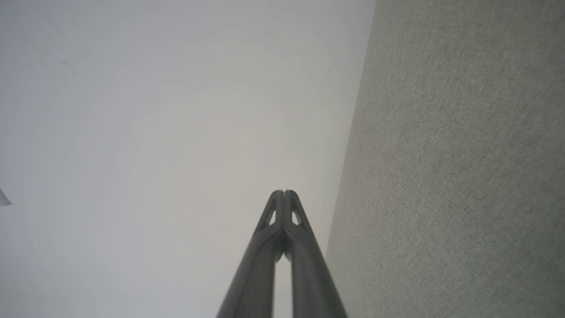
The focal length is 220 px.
Q: Give the depth of the point at 371,255 relative to the camera. Report lengths in inches.
A: 10.9
Q: Depth of the point at 249,53 from the viewer? Report lengths in inches.
A: 19.5
Q: Checking: how far is the point at 249,53 from the point at 458,13? Report lengths in inches.
A: 16.8
Q: distance from camera to the point at 506,232? Report lengths in inches.
A: 4.6
Q: How far would I have to move to get from the point at 506,232 to the point at 412,140 in a straight line? Report lengths in inches.
A: 3.9
Q: how about the point at 412,140, is it farther than 4.8 inches from the camera
(yes/no)
A: Yes.
